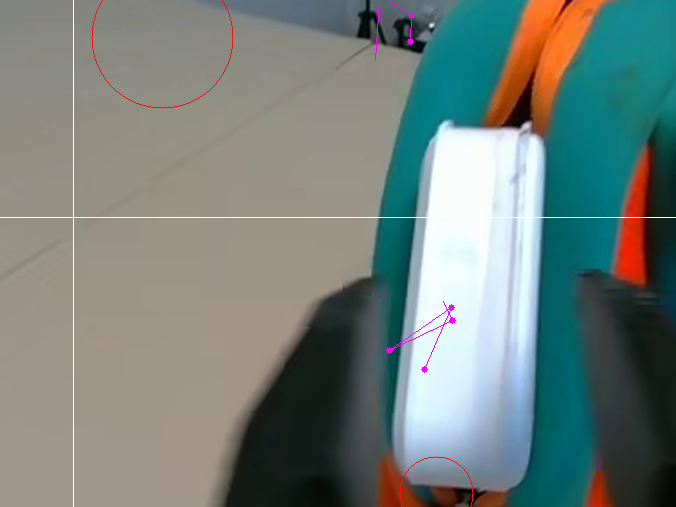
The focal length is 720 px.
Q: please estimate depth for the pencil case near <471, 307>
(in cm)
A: In camera coordinates, the pencil case near <471, 307> has a depth of 14.5 cm.
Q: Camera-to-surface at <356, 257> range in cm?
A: The camera sees the surface at <356, 257> at a depth of 50.8 cm.
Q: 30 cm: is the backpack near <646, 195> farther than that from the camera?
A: No.
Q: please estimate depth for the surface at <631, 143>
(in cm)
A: The distance from the camera to the surface at <631, 143> comes out to 17.3 cm.
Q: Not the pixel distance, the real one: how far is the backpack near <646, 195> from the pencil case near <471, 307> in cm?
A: The estimated distance from the pencil case near <471, 307> to the backpack near <646, 195> is 7.7 cm.
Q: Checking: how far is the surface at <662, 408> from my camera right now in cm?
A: Seen from the camera, the surface at <662, 408> lies at a depth of 8.0 cm.
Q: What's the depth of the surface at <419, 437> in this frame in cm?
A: The picture puts the surface at <419, 437> at a depth of 15.3 cm.
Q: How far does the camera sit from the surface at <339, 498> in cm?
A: Measured from the camera, the surface at <339, 498> is 7.7 cm away.
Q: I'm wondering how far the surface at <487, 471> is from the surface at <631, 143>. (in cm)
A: The real-world distance between the surface at <631, 143> and the surface at <487, 471> is approximately 8.9 cm.
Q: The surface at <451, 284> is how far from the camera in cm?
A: The surface at <451, 284> sits 14.7 cm from the camera.
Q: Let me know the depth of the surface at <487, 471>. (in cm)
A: Seen from the camera, the surface at <487, 471> lies at a depth of 15.5 cm.
